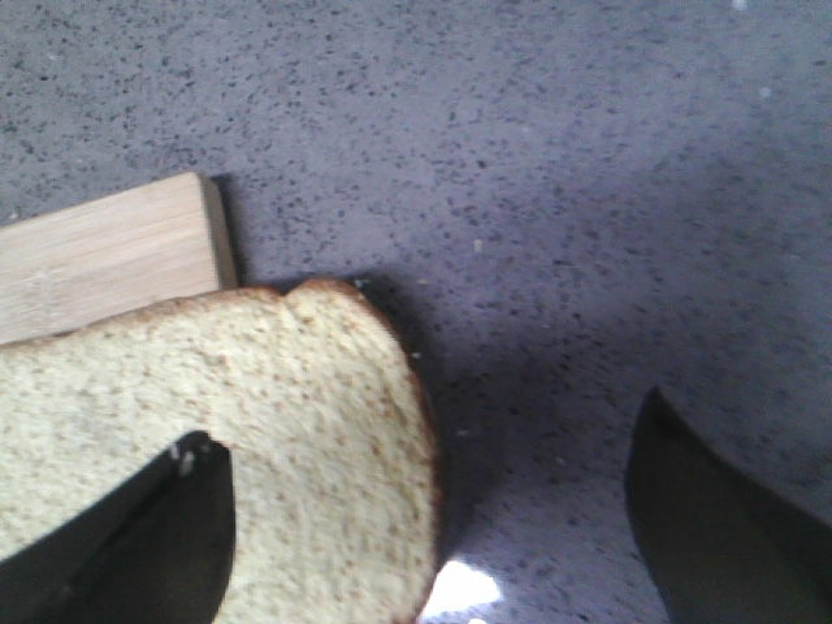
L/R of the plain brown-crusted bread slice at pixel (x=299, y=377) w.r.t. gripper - left
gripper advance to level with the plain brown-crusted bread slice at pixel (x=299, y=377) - 6.6 centimeters
